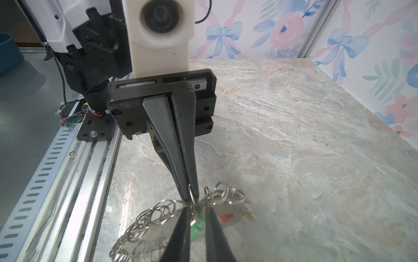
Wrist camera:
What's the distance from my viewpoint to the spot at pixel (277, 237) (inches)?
about 9.1 inches
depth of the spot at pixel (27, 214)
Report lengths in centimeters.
about 22.9 centimeters
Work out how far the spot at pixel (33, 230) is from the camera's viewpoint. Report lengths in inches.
about 8.5 inches
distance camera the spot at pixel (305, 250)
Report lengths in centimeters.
about 22.2 centimeters
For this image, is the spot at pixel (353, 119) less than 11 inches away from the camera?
nope
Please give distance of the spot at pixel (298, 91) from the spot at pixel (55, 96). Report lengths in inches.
about 28.4 inches
